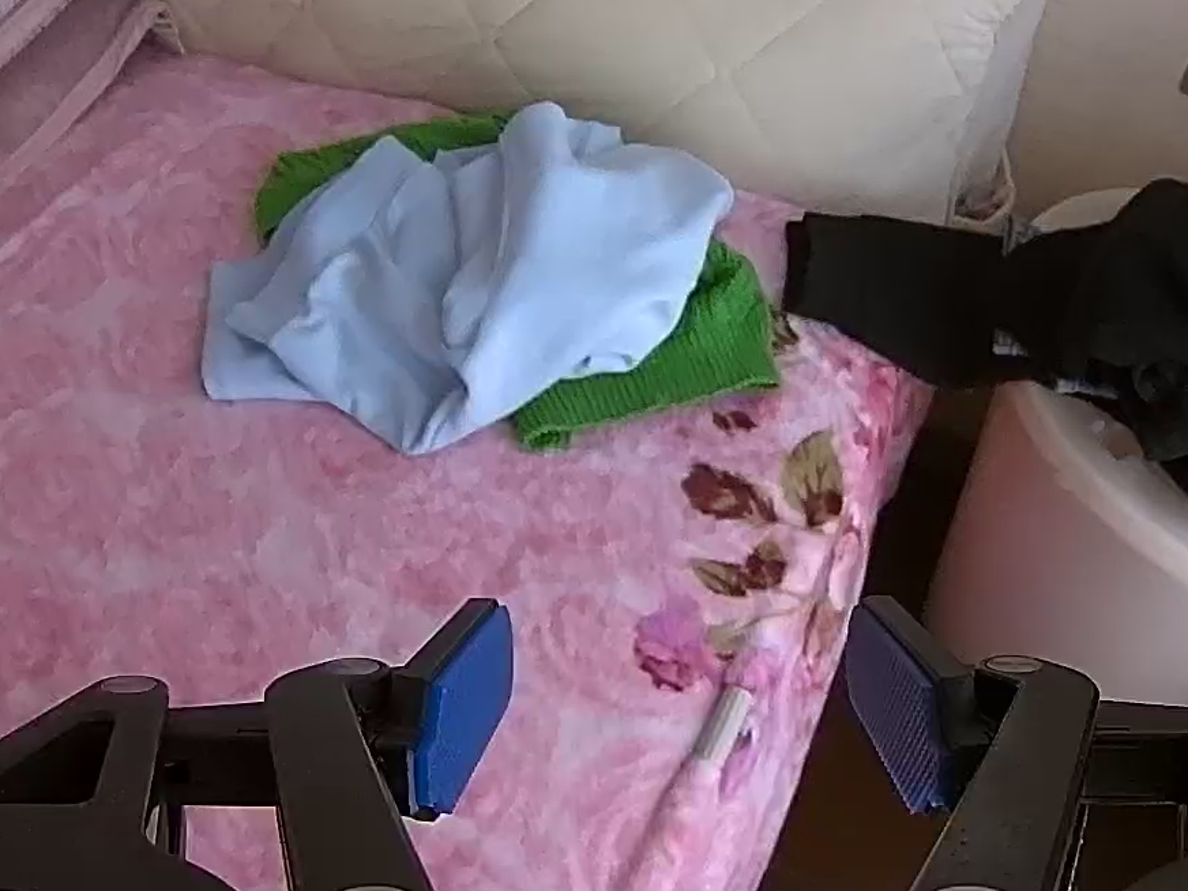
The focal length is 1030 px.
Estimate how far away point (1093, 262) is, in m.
0.64
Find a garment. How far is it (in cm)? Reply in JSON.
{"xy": [417, 296], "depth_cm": 70.9}
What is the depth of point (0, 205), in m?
0.85
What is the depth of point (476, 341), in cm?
65.5
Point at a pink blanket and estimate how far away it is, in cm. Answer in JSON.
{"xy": [25, 394], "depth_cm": 70.2}
